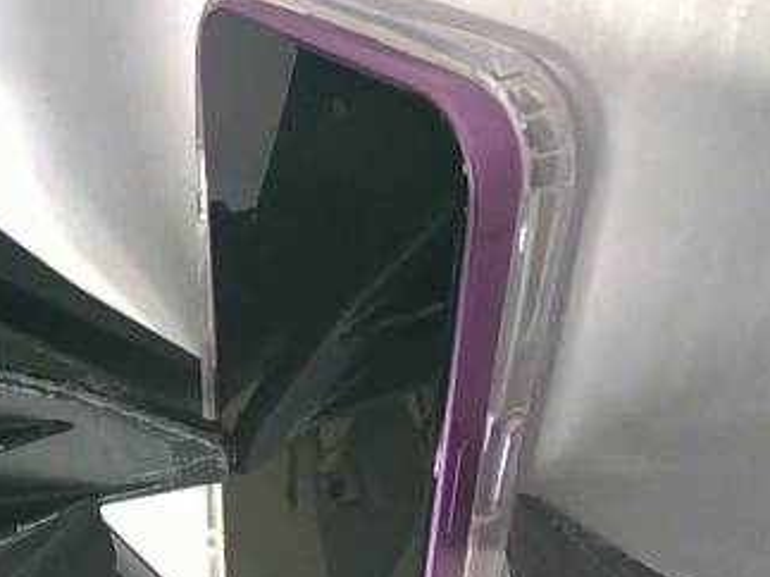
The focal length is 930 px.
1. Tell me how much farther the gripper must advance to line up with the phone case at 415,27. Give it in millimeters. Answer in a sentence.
The fingertips would come level with the phone case at 415,27 after a forward move of 42 millimeters.
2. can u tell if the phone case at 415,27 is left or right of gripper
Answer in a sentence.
Compared with the jaws, the phone case at 415,27 is off to the right.
